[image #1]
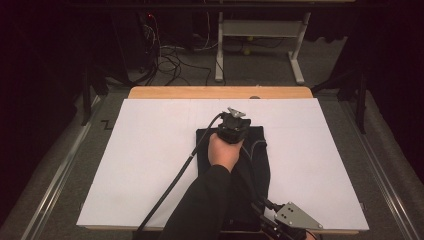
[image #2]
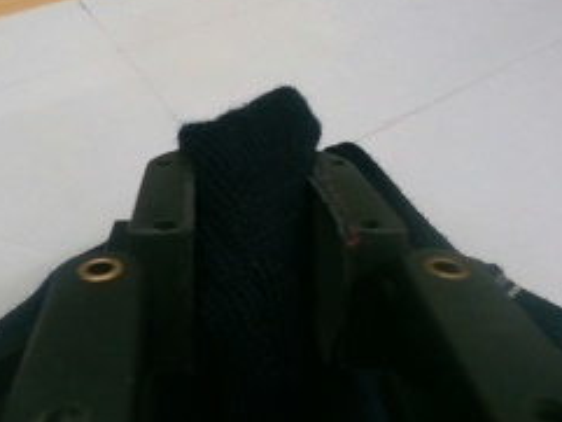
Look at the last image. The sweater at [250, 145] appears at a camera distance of 4 inches.
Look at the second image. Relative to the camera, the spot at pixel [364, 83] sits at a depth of 10 inches.
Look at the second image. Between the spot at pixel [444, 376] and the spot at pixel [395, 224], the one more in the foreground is the spot at pixel [444, 376].
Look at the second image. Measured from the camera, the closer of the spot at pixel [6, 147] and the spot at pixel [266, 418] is the spot at pixel [266, 418].
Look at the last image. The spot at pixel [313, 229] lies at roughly 4 inches from the camera.
